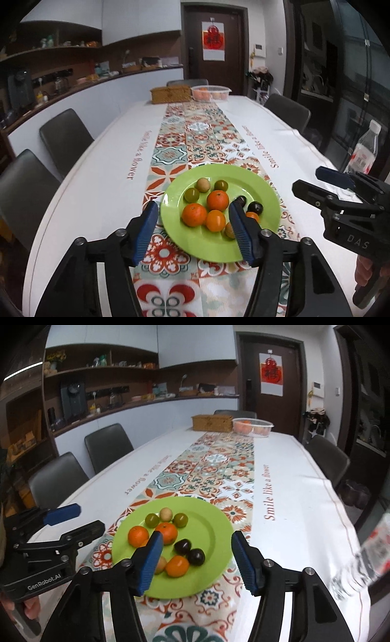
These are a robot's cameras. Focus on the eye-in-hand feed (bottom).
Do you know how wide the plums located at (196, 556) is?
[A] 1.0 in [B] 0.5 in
[A] 1.0 in

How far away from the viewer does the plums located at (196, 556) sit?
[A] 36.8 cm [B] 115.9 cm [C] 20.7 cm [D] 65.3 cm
[C] 20.7 cm

